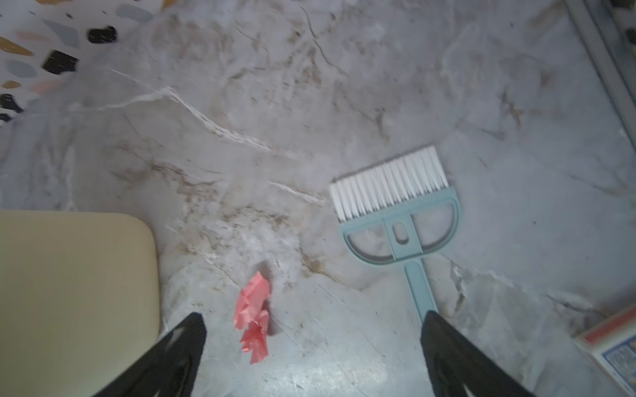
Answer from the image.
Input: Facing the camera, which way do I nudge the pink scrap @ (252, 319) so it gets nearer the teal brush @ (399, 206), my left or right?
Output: left
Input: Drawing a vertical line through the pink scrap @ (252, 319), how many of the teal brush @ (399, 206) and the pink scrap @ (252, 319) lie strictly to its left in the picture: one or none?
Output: none
